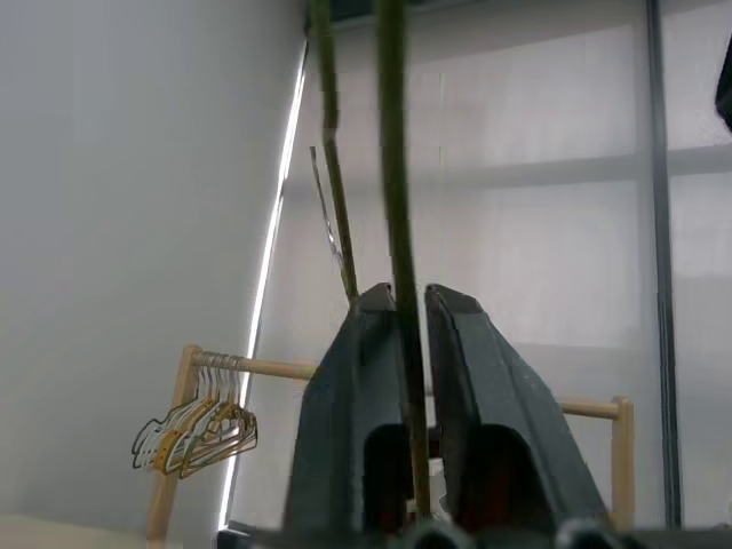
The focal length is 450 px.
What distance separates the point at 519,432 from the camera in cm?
6.3

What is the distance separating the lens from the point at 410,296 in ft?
0.282

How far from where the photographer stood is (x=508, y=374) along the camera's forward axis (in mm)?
69

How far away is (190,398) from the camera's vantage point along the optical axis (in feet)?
2.751

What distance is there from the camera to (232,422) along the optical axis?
0.852m

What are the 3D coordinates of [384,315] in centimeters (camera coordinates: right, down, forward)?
(0.3, 0.7, 8.0)

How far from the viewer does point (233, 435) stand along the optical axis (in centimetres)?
85.7

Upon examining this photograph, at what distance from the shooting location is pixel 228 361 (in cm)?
83.6

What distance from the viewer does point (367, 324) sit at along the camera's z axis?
0.078 metres

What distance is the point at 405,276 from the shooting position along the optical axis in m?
0.089

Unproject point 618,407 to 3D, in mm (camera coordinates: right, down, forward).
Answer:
(372, 195, 656)

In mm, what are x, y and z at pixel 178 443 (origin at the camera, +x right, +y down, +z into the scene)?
(-300, 270, 719)
